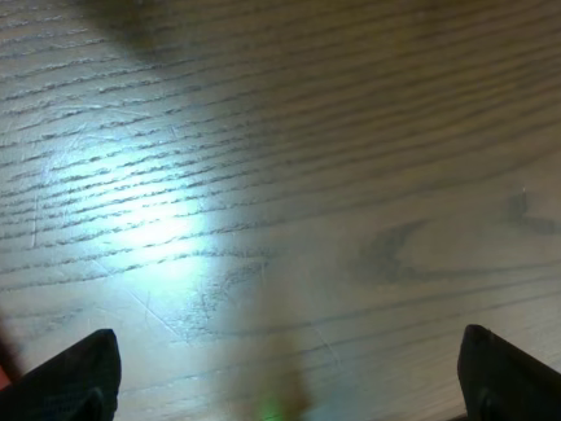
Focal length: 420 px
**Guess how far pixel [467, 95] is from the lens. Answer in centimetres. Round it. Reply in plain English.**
Depth: 17cm.

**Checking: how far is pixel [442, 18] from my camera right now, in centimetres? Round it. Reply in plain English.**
15cm from the camera.

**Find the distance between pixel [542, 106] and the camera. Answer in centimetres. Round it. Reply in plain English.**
Estimated at 18cm.

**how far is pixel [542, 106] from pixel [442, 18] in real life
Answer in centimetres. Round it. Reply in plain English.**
Roughly 7cm.

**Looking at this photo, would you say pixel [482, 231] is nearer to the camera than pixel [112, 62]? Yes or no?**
No.

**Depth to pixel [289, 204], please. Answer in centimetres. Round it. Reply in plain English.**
Close to 18cm.

